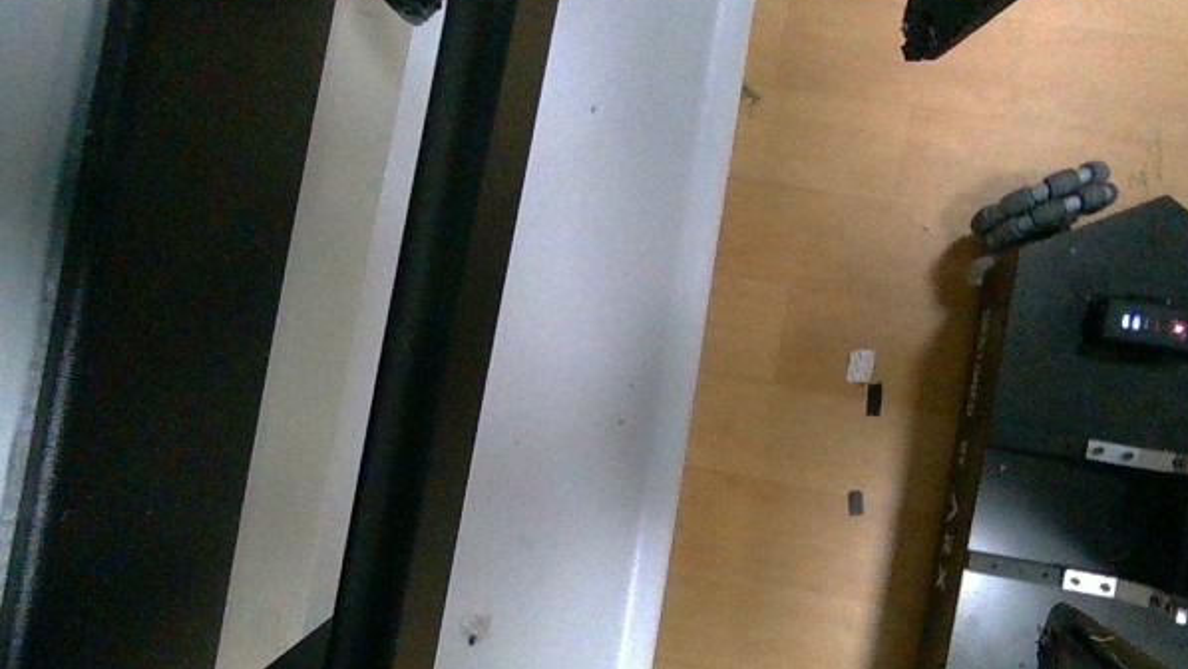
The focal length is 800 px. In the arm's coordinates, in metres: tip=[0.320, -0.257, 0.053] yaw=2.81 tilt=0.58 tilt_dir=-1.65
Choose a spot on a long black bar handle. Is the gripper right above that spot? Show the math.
Long black bar handle: pixel (424, 456)
Where the gripper would land: (748, 473)
Gap right in the picture ≈ -0.024 m
Gap up in the picture ≈ 0.017 m
Picture right, in the arm's axes = (cos(yaw), sin(yaw)) = (cos(2.81), sin(2.81)) = (-0.946, 0.326)
Picture up, in the arm's axes = (-sin(yaw), cos(yaw)) = (-0.326, -0.946)
Move = gap right × picture right + gap up × picture up = -0.024 × (-0.946, 0.326) + 0.017 × (-0.326, -0.946) = (0.017, -0.024) m
New position = tip + move = (0.320, -0.257) + (0.017, -0.024) = (0.337, -0.281) m
Distance to move = √(0.017² + (-0.024)²) = 0.029 m
Lined up (within 0.02 m)? 0.029 ≥ 0.02, so no
